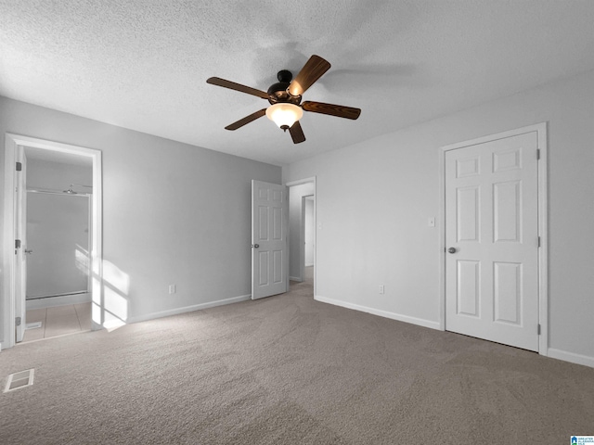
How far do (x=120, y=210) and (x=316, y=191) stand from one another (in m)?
2.92

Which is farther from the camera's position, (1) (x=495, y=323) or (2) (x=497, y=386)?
(1) (x=495, y=323)

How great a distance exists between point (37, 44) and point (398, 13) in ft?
8.38

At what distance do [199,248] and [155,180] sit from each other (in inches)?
46.6

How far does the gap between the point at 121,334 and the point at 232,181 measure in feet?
8.81

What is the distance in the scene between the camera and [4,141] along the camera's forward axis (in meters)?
2.70

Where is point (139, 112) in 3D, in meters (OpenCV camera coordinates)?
(-1.80, -1.26, 3.02)

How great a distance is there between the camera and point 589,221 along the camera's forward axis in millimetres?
2293

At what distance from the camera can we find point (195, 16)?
170cm

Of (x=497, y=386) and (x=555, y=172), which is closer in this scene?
(x=497, y=386)

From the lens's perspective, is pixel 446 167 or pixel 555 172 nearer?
pixel 555 172

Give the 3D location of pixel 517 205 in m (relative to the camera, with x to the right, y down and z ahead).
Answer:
(2.23, -0.17, 2.68)

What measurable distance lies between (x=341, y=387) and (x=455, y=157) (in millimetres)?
2756

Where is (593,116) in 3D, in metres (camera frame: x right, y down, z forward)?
(2.56, -0.92, 2.29)

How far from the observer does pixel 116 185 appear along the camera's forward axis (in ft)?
11.1

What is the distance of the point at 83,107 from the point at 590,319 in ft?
17.5

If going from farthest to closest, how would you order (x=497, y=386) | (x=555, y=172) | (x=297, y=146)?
1. (x=297, y=146)
2. (x=555, y=172)
3. (x=497, y=386)

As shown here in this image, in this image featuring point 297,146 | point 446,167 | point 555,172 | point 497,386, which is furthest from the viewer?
point 297,146

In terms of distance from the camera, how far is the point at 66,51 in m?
2.01

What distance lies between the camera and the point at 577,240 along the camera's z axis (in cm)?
235

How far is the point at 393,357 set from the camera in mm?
2465

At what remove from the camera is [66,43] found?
193 cm

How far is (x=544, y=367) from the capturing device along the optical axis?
2.26 m
